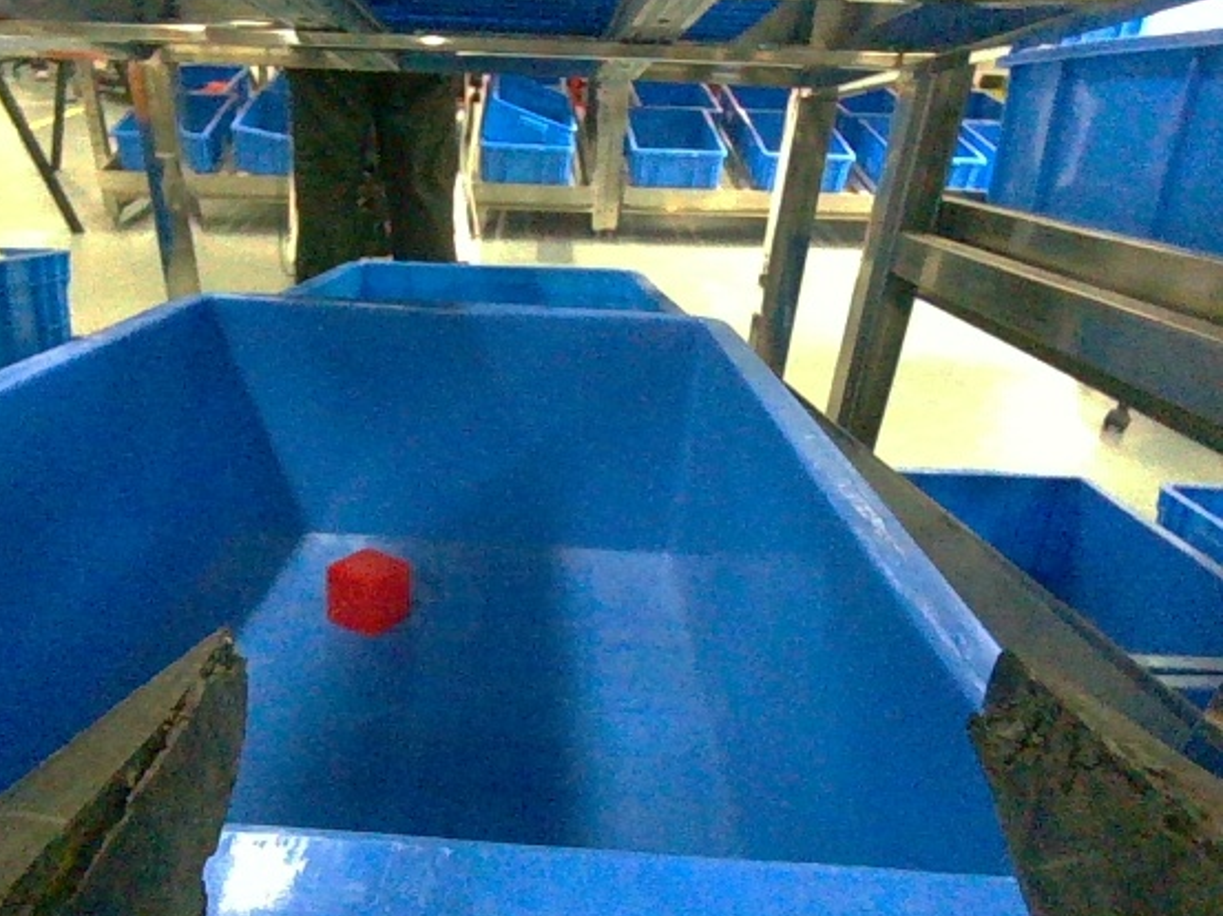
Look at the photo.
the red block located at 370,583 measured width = 4.7cm
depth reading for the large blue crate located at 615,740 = 43.8cm
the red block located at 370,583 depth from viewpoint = 50.3cm
